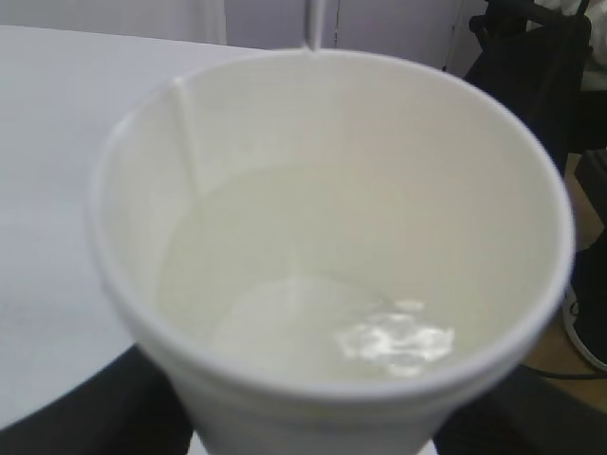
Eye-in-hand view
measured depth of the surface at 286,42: 152.6 cm
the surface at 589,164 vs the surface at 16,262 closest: the surface at 16,262
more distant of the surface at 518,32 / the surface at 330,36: the surface at 330,36
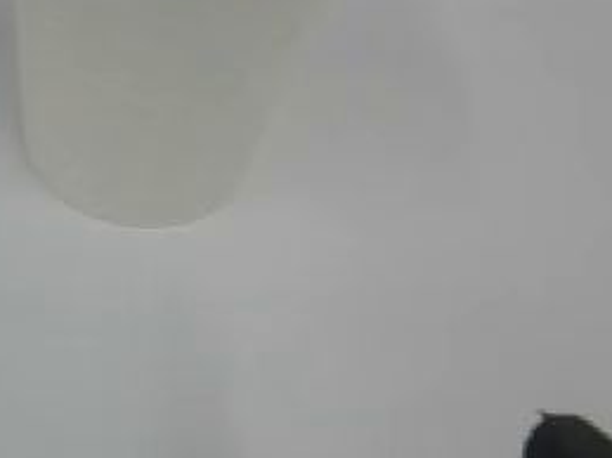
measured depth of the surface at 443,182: 29.0 cm
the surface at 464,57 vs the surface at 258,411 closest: the surface at 258,411
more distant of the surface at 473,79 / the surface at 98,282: the surface at 473,79
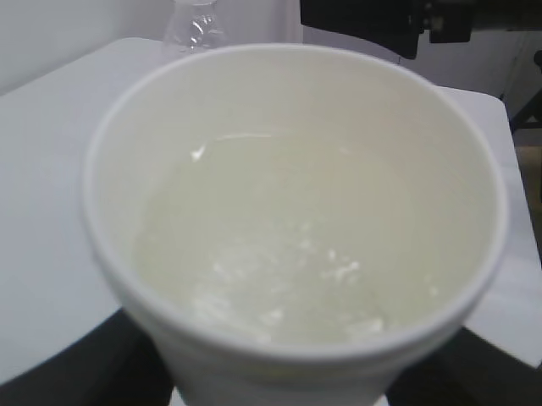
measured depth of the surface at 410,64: 156.6 cm
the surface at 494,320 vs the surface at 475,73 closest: the surface at 494,320
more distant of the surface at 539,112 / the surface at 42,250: the surface at 539,112
